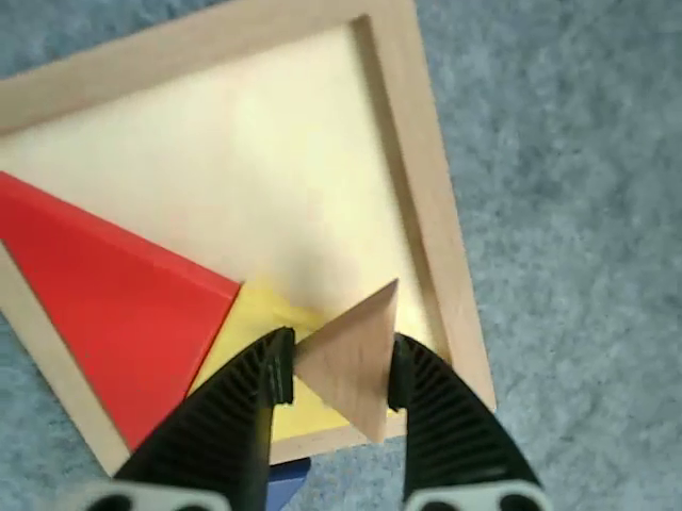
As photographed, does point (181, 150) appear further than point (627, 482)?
No

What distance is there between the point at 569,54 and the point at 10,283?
14.7 cm

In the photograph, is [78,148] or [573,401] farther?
[573,401]

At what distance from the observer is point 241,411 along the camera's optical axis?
9.4 centimetres

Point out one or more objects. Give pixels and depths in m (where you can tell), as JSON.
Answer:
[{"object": "yellow triangle", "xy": [243, 324], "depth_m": 0.127}, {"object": "square wooden tray", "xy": [426, 202], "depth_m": 0.118}, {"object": "small triangle", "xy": [350, 356]}, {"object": "red triangle", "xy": [117, 310], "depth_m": 0.125}]

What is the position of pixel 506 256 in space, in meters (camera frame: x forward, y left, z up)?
(0.130, -0.041, 0.000)

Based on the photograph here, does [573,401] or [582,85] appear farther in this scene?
[573,401]

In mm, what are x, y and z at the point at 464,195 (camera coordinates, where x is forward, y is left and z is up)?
(124, -28, 16)

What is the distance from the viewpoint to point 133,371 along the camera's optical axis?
13.2 cm

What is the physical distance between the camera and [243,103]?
112 millimetres

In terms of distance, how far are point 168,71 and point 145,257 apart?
45 millimetres

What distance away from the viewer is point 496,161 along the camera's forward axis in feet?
0.395

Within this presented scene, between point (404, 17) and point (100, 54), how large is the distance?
64 mm

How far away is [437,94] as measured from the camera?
0.114m

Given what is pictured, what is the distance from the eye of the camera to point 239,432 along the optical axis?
8.9 centimetres

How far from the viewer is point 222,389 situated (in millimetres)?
99

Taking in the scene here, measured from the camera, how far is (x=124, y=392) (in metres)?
0.135

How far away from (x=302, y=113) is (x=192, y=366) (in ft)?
0.242
